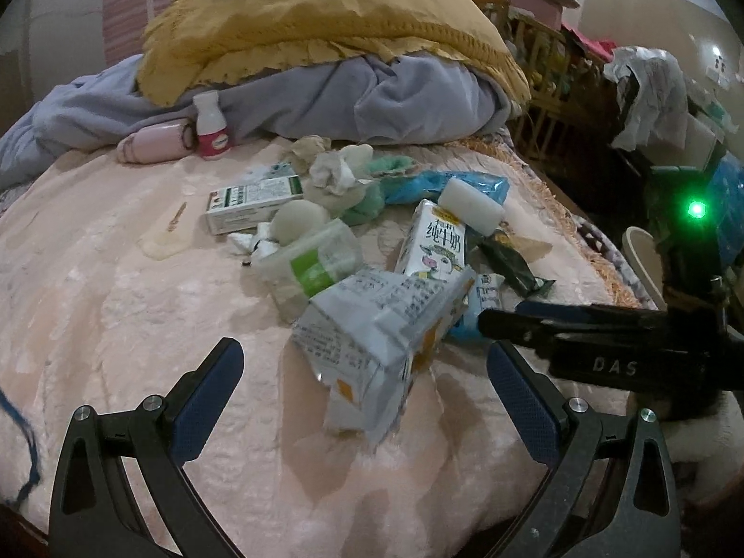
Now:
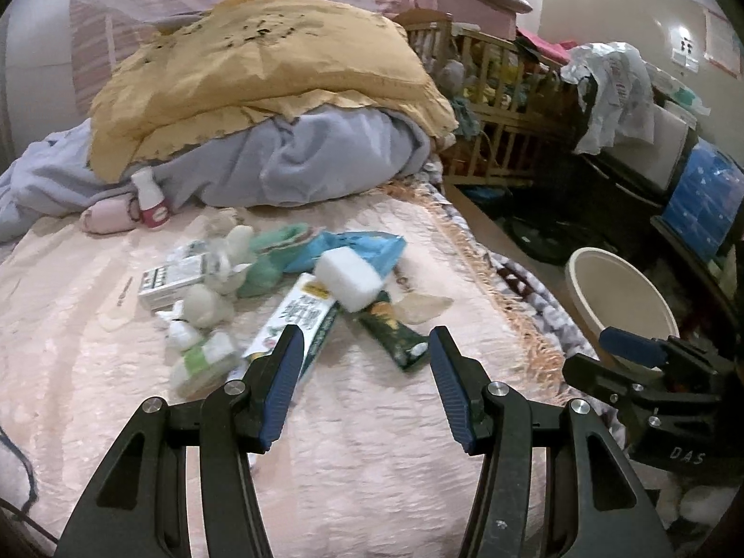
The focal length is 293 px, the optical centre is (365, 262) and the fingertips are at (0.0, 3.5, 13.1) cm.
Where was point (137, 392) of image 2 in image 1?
[203, 328]
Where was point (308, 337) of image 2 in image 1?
[460, 260]
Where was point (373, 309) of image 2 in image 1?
[496, 237]
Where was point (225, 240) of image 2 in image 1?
[337, 154]
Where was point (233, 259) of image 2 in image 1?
[353, 173]
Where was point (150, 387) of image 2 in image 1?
[222, 324]
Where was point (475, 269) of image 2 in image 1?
[562, 223]
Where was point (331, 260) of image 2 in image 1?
[460, 185]
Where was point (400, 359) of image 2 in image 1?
[524, 286]
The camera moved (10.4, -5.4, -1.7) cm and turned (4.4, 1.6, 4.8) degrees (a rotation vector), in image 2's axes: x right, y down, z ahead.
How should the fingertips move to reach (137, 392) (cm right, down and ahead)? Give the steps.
Same point in image 1: (203, 328)
Lens distortion: too large to triangulate
Depth: about 20.7 cm
Right of the camera: about -23.2 cm
Down from the camera: about 13.1 cm
From the fingertips = (right, down, depth) - fingertips = (-23.2, 13.1, 20.7) - (0.0, 3.5, 13.1) = (-23.2, 9.6, 7.6) cm
Would the fingertips close on that exact spot? no
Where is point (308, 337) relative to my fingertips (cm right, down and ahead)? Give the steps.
Same point in image 1: (460, 260)
Lens distortion: small
With the camera's turn undone = (460, 260) rotated by (-4.4, -1.6, -4.8) degrees = (452, 275)
Disparity in x = 452 - 308 = 144 px
Pixels from centre = 452 - 365 = 87 px
Depth = (focal length * move right - pixels from centre * move ahead) / disparity = (293 * 10.4 - 87 * (-1.7)) / 144 = (3047.2 - (-147.9)) / 144 = 3195.1 / 144 = 22.2 cm
Right of the camera: about -4.5 cm
Down from the camera: about 5.9 cm
From the fingertips = (right, down, depth) - fingertips = (-4.5, 5.9, 22.2) - (0.0, 3.5, 13.1) = (-4.5, 2.4, 9.1) cm
Would the fingertips close on that exact spot? no
